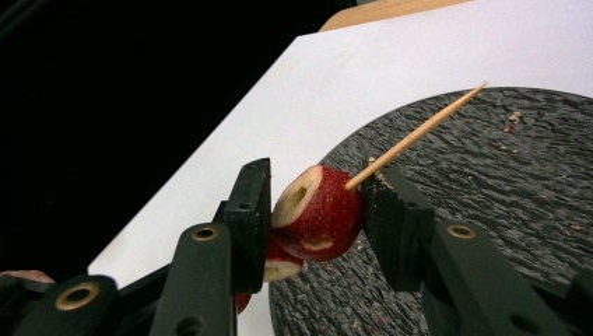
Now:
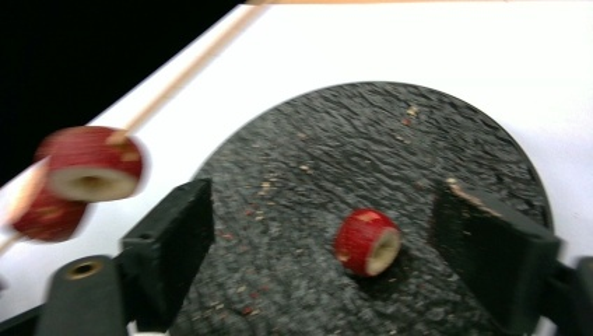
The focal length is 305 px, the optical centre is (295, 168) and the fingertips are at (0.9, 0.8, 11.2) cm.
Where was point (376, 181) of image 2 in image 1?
[485, 198]
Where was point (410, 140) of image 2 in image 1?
[518, 148]
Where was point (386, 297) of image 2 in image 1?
out of view
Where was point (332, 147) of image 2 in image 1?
[424, 166]
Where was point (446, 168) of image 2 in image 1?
[576, 176]
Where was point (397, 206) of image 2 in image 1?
[519, 224]
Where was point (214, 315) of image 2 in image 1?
out of view
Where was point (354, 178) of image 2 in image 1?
[458, 197]
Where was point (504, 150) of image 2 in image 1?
out of view
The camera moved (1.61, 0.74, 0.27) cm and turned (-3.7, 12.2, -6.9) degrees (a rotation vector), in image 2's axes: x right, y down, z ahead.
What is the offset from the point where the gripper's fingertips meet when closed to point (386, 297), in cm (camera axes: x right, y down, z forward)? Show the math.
In image 1: out of view, so can't triangulate
Estimated depth: about 13.9 cm
Right of the camera = (x - centre x) * depth / focal length = (386 - 295) * 13.9 / 305 = 4.1 cm
Down from the camera = (y - centre y) * depth / focal length = (297 - 168) * 13.9 / 305 = 5.9 cm
Offset = (right, down, depth) - fingertips = (4.1, 5.9, 13.9) - (0.9, 0.8, 11.2) = (3.2, 5.1, 2.7) cm
Between the fingers? no
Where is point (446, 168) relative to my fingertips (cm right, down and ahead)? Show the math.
In image 1: (576, 176)
Lens distortion: small
Without the rotation = (576, 176) rotated by (3.7, -12.2, 6.9) degrees = (473, 182)
Disparity in x = 473 - 446 = 27 px
Pixels from centre = 473 - 295 = 178 px
Depth = (focal length * move right - pixels from centre * move ahead) / disparity = (305 * 1.61 - 178 * 0.27) / 27 = (491.05 - 48.06) / 27 = 442.99 / 27 = 16.4 cm
Right of the camera = (x - centre x) * depth / focal length = (446 - 295) * 16.4 / 305 = 8.1 cm
Down from the camera = (y - centre y) * depth / focal length = (168 - 168) * 16.4 / 305 = 0.0 cm
Offset = (right, down, depth) - fingertips = (8.1, 0.0, 16.4) - (0.9, 0.8, 11.2) = (7.2, -0.8, 5.2) cm
Between the fingers? no
